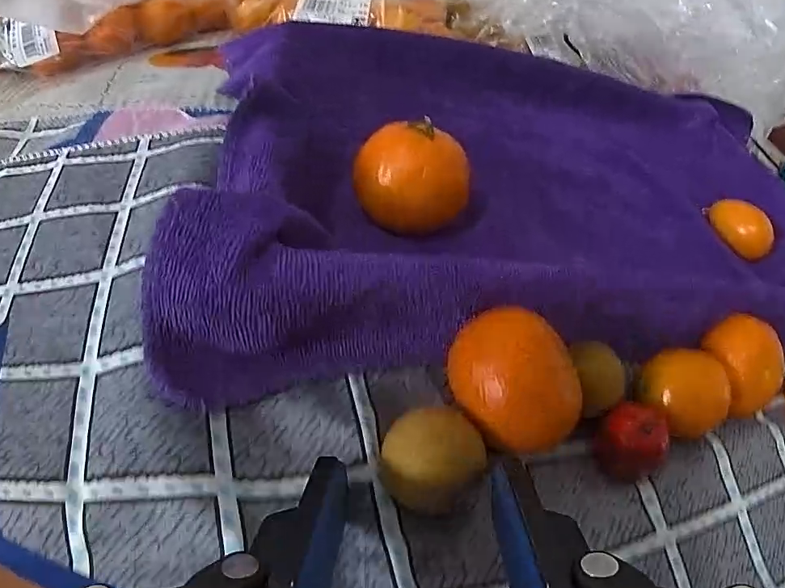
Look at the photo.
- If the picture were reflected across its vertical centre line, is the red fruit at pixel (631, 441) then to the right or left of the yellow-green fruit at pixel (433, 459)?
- left
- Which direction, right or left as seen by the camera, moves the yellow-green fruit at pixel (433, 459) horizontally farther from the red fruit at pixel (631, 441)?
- left
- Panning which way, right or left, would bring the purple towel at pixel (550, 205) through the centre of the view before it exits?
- right
